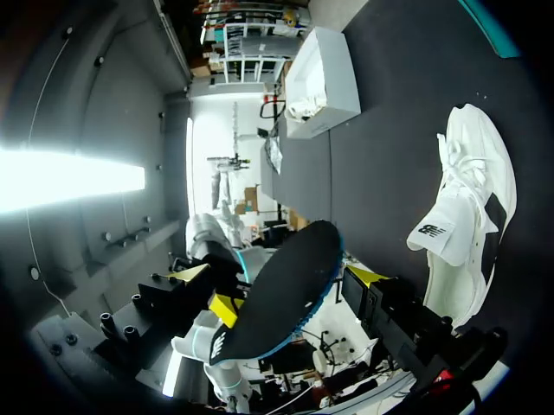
- Work out which of pixel x=280, y=137 and pixel x=202, y=86 is closer to the camera. Use a full sentence.
- The nearer to the camera, of pixel x=280, y=137 and pixel x=202, y=86, is pixel x=280, y=137.
- For pixel x=222, y=164 and pixel x=277, y=217, which is farther from the camera? Use a full sentence.
- Between pixel x=222, y=164 and pixel x=277, y=217, the one lying at greater depth is pixel x=277, y=217.
- Who is nearer to the camera, pixel x=186, y=125 or pixel x=395, y=105? Use a full sentence.
- Of pixel x=395, y=105 and pixel x=186, y=125, the one nearer the lens is pixel x=395, y=105.
- Quick check: how far is pixel x=132, y=247 from pixel x=186, y=125 in metres? Roughly is fine. Use a full sentence.
- The segment joining pixel x=132, y=247 and pixel x=186, y=125 has a length of 3.4 meters.
- How far is pixel x=280, y=137 from pixel x=395, y=105 in metres? Roughly is fine. Use a full sentence.
- The estimated distance from pixel x=395, y=105 to pixel x=280, y=137 is 1.1 meters.
- What's the z-distance of pixel x=132, y=247 from the camera in metres? Roughly is fine. Use a full sentence.
- Seen from the camera, pixel x=132, y=247 lies at a depth of 2.2 meters.
